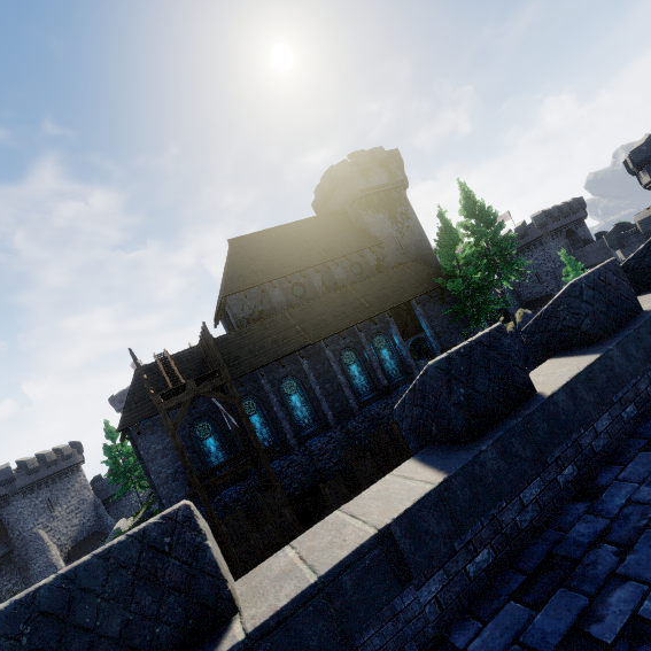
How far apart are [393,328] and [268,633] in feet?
87.4

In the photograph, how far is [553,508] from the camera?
3.81m

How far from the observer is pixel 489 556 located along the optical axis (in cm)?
339

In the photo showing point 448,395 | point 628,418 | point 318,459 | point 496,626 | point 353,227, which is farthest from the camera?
point 353,227

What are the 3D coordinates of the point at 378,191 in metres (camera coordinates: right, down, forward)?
(5.12, -12.77, 35.35)

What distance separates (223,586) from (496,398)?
3.37m

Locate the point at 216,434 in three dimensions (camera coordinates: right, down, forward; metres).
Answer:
(-6.65, 6.72, 22.62)

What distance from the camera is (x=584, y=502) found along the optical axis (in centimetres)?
377

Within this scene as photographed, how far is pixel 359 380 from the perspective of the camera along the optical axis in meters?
27.0

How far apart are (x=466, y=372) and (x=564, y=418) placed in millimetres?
1292

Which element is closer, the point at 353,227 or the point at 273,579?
the point at 273,579

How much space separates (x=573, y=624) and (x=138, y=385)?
23875 mm

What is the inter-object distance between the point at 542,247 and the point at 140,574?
58392mm

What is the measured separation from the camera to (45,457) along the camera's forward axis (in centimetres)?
4638

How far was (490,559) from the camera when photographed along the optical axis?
3.39m

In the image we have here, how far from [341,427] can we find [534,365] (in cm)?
1811

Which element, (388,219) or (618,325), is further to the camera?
(388,219)

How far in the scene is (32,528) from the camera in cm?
4194

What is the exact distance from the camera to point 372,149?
117ft

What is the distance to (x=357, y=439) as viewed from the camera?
24.9 metres

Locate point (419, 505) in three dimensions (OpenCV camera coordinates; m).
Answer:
(0.86, 1.65, 3.26)

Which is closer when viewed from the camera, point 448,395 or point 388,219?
point 448,395

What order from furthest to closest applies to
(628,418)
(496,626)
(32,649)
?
(628,418) → (496,626) → (32,649)
